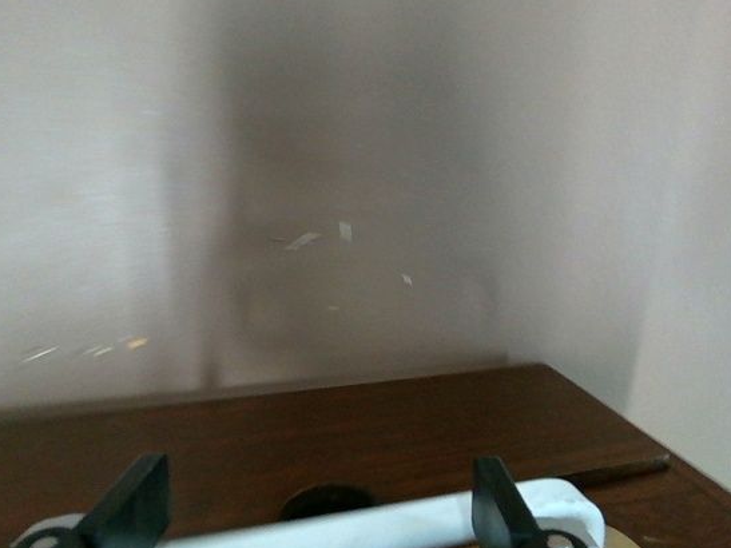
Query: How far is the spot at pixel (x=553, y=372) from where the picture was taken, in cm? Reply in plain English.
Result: Estimated at 33.6 cm.
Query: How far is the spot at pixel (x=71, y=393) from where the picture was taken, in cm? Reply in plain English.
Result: Estimated at 26.5 cm.
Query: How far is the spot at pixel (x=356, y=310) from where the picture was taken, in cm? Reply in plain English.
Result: Estimated at 30.0 cm.
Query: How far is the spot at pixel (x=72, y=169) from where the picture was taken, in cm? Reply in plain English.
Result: Estimated at 23.9 cm.
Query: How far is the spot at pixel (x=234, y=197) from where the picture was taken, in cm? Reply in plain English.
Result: Estimated at 26.4 cm.
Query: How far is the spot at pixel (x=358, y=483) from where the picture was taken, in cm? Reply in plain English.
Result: Estimated at 21.6 cm.
